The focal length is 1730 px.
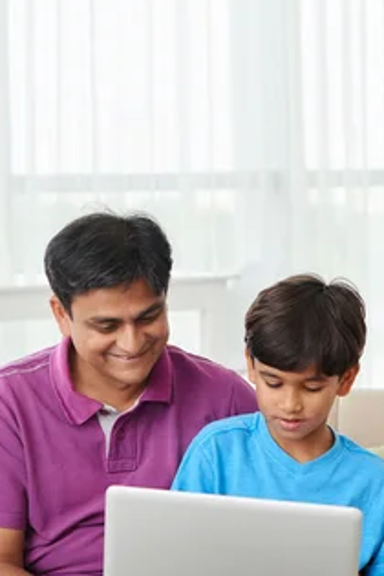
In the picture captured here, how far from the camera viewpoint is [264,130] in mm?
6649

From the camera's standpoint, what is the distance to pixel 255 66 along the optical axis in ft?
21.7

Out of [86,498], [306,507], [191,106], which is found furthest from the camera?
[191,106]

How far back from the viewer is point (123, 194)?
6.40 meters

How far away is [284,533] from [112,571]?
250mm

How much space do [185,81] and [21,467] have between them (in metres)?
4.11

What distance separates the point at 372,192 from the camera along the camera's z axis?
693 centimetres

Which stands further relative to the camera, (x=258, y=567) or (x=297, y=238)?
(x=297, y=238)

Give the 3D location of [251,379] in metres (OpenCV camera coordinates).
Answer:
(0.09, 0.13, 2.51)

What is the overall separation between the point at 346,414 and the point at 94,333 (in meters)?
0.51

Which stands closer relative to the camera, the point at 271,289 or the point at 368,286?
the point at 271,289

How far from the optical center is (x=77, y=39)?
631cm

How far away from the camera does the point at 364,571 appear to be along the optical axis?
2.45 metres

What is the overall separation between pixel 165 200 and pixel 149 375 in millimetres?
3888

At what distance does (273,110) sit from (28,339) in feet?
4.34

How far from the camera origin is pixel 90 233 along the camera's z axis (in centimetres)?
250

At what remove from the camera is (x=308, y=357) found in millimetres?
2383

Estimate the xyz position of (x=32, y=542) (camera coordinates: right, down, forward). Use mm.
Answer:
(-236, 374, 2566)

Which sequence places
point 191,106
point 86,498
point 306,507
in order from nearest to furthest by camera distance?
1. point 306,507
2. point 86,498
3. point 191,106

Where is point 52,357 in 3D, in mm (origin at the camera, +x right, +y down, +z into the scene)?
(-212, 105, 2622)

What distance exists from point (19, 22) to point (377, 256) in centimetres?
177

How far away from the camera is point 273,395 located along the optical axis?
7.94 feet

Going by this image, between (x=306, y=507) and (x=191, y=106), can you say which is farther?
(x=191, y=106)
